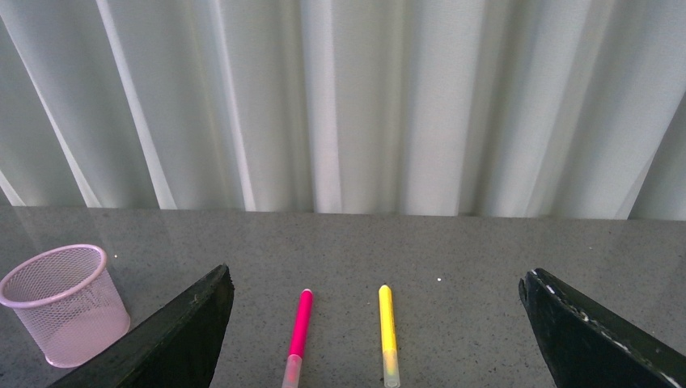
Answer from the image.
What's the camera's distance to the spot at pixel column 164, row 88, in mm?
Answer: 564 millimeters.
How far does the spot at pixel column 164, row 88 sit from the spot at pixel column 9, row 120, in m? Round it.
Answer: 0.33 meters.
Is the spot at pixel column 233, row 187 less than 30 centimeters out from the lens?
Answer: Nope.
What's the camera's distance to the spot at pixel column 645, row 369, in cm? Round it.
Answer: 6 centimeters.
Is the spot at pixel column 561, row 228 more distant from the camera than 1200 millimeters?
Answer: Nope.
